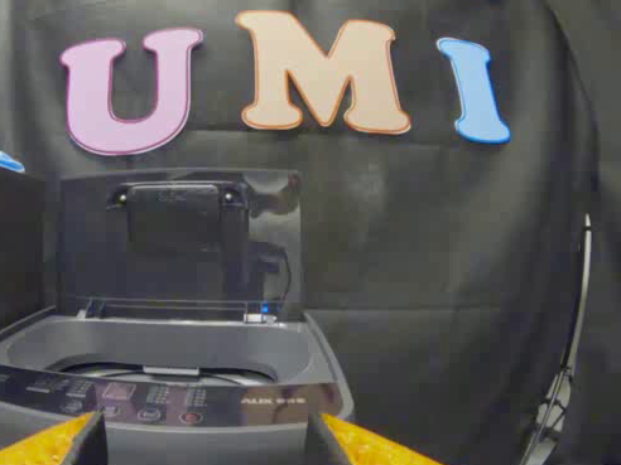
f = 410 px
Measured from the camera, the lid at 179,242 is 525 mm away.
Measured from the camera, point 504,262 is 800 mm away.
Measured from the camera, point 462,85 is 810 mm away.
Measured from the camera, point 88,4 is 700 mm away.
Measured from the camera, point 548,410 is 850 mm away.
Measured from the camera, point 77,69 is 695 mm away.
